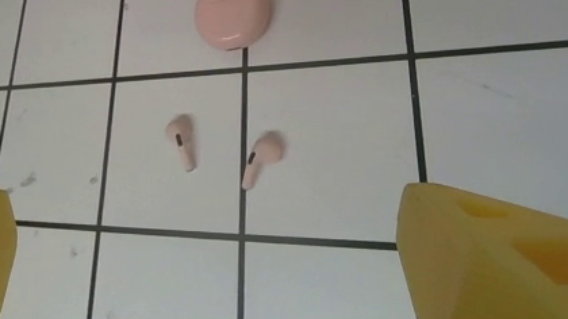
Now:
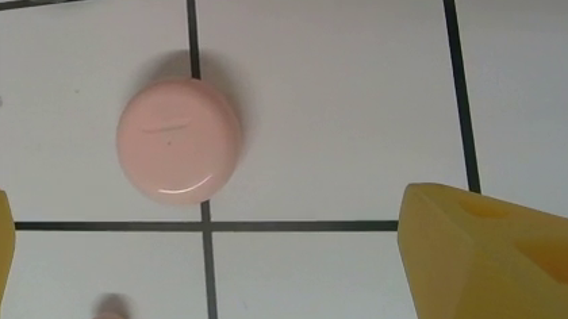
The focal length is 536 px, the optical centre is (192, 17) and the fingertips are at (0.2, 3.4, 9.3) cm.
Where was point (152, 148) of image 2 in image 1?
[215, 12]
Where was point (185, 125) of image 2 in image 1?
out of view
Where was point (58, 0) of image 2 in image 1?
out of view
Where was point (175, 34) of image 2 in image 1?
out of view
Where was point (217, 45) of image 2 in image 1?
out of view
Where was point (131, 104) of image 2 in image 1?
out of view
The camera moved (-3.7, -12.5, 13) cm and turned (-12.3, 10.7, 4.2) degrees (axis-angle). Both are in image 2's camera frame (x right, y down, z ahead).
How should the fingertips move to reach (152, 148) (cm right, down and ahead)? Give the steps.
Same point in image 1: (215, 12)
Lens distortion: small
With the camera's turn undone = (215, 12) rotated by (12.3, -10.7, -4.2) degrees = (109, -104)
Shift in y = -104 - 148 = -252 px
Pixels from centre = -104 - 17 = -121 px
Depth = (focal length · move down - pixels from centre · move ahead) / shift = (536 · (-12.5) - (-121) · 13) / (-252) = (-6700 - (-1573)) / (-252) = -5127 / (-252) = 20.3 cm
Right of the camera = (x - centre x) · depth / focal length = (152 - 192) · 20.3 / 536 = -1.5 cm
Down from the camera = (y - centre y) · depth / focal length = (148 - 17) · 20.3 / 536 = 5.0 cm
Offset = (right, down, depth) - fingertips = (-1.5, 5.0, 20.3) - (0.2, 3.4, 9.3) = (-1.7, 1.6, 11.0) cm
Between the fingers? no
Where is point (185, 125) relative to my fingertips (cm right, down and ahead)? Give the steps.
Same point in image 1: out of view, so can't triangulate
Depth ≈ 20.0 cm
Right of the camera = (x - centre x) · depth / focal length = (185 - 192) · 20.0 / 536 = -0.3 cm
Down from the camera = (y - centre y) · depth / focal length = (125 - 17) · 20.0 / 536 = 4.0 cm
Offset = (right, down, depth) - fingertips = (-0.3, 4.0, 20.0) - (0.2, 3.4, 9.3) = (-0.5, 0.6, 10.7) cm
Between the fingers? no
